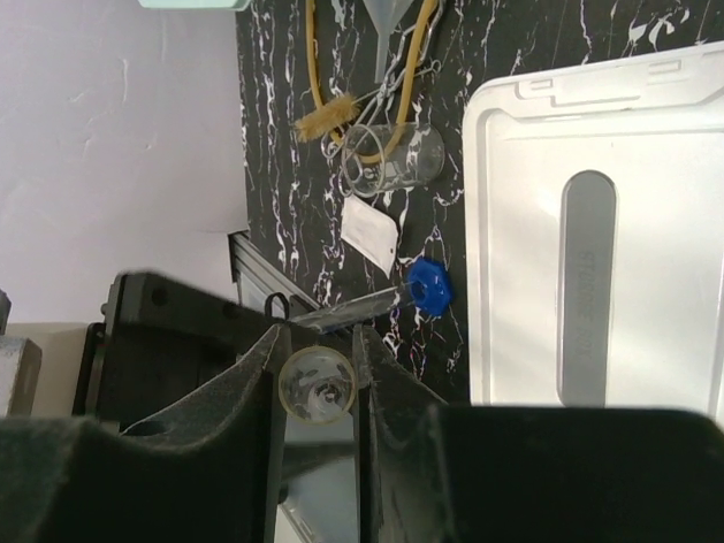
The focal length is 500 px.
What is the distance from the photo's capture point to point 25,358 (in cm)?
15.0

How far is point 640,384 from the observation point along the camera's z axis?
1.015 feet

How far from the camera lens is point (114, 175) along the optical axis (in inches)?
28.27

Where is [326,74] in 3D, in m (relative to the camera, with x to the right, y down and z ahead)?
(-0.039, -0.211, 0.532)

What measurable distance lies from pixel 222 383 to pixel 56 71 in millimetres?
705

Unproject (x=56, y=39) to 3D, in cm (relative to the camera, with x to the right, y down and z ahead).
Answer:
(-38.5, -29.3, 61.4)

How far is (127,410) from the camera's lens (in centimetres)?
19.5

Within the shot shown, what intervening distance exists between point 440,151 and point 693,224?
20.1 centimetres

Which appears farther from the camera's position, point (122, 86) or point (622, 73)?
point (122, 86)

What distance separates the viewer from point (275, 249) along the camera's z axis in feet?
2.459

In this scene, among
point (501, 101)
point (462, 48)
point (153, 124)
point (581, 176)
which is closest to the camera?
point (581, 176)

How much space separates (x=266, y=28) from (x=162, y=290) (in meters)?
0.517

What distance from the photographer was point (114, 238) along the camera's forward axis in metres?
0.754

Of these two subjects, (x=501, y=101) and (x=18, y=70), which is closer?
(x=501, y=101)

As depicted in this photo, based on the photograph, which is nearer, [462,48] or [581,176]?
[581,176]

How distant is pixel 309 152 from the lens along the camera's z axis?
1.970ft

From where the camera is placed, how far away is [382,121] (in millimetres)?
475

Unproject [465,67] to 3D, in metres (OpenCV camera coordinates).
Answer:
(0.078, -0.155, 0.381)

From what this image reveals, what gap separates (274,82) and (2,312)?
1.782ft

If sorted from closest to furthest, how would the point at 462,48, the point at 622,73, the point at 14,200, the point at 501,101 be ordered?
the point at 622,73 → the point at 501,101 → the point at 462,48 → the point at 14,200

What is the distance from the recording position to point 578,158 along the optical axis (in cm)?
30.9

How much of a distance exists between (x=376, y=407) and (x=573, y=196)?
0.277 meters

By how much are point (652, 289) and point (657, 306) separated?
10mm
